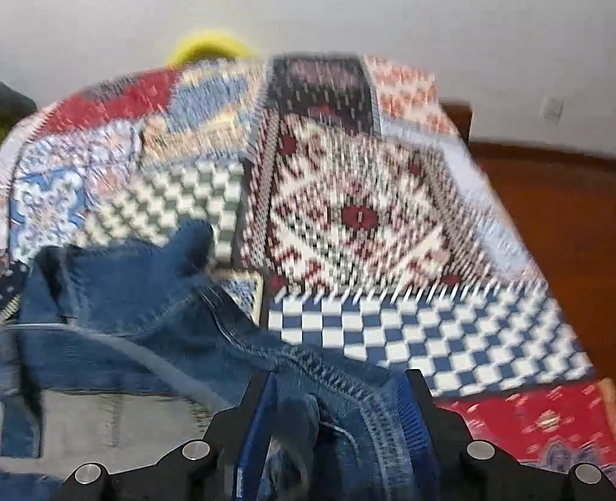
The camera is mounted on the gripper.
Between the patchwork bedspread at [363, 206] and point [182, 158], the distance is 7 in.
Point [467, 359] sits 9 in from the camera.
Point [385, 359] appears at a camera distance of 9 in.
The distance separating point [252, 325] and point [385, 359] is roughly 4 in.
The direct distance between point [98, 57] and point [208, 137] works out to 47 in.
Seen from the camera, the patchwork bedspread at [363, 206] lies at a depth of 14 in.
The distance from the camera to point [208, 137] comes out to 14 in.
